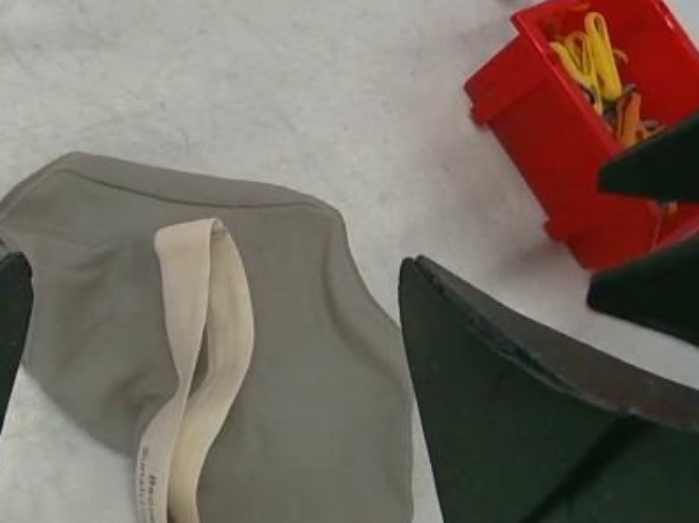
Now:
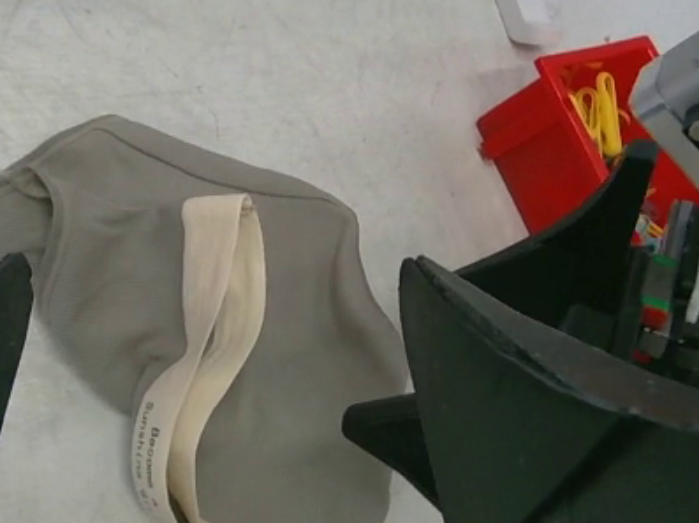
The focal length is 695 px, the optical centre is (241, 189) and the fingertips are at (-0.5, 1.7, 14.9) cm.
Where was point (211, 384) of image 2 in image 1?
[207, 417]
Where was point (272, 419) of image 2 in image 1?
[278, 441]
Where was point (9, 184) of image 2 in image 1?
out of view
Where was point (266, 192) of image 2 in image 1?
[245, 205]
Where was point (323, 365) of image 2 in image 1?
[327, 376]
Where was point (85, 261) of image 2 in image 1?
[63, 312]
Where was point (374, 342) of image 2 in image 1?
[376, 344]
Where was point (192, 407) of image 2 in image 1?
[189, 445]
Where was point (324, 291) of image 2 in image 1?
[319, 298]
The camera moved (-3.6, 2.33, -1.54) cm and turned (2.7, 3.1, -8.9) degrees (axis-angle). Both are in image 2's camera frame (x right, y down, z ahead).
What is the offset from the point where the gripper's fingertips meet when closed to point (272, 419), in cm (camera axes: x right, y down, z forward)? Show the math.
Same point in image 1: (278, 441)
Lens distortion: small
Without the rotation = (278, 441) rotated by (-2.7, -3.1, 8.9) degrees = (198, 478)
Parallax in x = 198 - 272 = -74 px
Pixels from centre = 198 - 241 = -43 px
Depth = (focal length * move right - pixels from centre * move ahead) / parallax = (695 * (-3.6) - (-43) * (-1.54)) / (-74) = (-2502 - 66.22) / (-74) = -2568.22 / (-74) = 34.7 cm
Right of the camera = (x - centre x) * depth / focal length = (272 - 241) * 34.7 / 695 = 1.5 cm
Down from the camera = (y - centre y) * depth / focal length = (419 - 189) * 34.7 / 695 = 11.5 cm
From the fingertips = (right, down, depth) - fingertips = (1.5, 11.5, 34.7) - (-0.5, 1.7, 14.9) = (2.0, 9.8, 19.8) cm
Between the fingers? no
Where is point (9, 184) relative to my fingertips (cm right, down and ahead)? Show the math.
Same point in image 1: out of view, so can't triangulate
Depth: about 33.4 cm
Right of the camera = (x - centre x) * depth / focal length = (9 - 241) * 33.4 / 695 = -11.1 cm
Down from the camera = (y - centre y) * depth / focal length = (184 - 189) * 33.4 / 695 = -0.2 cm
From the fingertips = (right, down, depth) - fingertips = (-11.1, -0.2, 33.4) - (-0.5, 1.7, 14.9) = (-10.6, -1.9, 18.5) cm
Between the fingers? no
